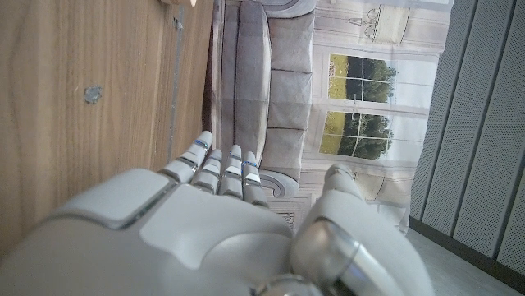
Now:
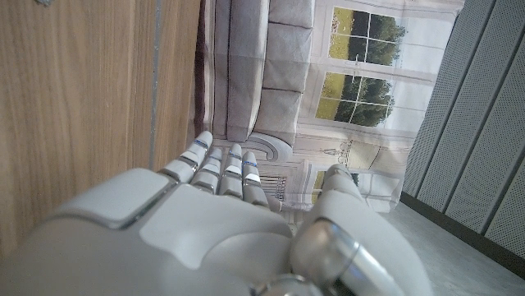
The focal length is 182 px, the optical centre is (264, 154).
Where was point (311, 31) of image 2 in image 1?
[310, 75]
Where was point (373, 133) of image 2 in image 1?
[376, 165]
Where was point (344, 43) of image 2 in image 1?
[341, 85]
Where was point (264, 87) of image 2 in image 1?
[269, 127]
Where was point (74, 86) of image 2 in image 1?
[106, 162]
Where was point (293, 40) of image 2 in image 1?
[294, 84]
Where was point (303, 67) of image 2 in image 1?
[306, 107]
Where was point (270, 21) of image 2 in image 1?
[272, 68]
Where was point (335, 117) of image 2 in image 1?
[339, 152]
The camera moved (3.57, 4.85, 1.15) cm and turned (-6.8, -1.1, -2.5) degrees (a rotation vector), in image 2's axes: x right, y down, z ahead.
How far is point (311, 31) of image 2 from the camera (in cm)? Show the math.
Same point in image 1: (310, 75)
Lens distortion: small, but non-square pixels can throw off triangulation
Depth by eye ≈ 59.9 cm
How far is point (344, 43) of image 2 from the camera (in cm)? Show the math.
Same point in image 1: (341, 85)
Lens distortion: small, but non-square pixels can throw off triangulation
Depth by eye ≈ 61.1 cm
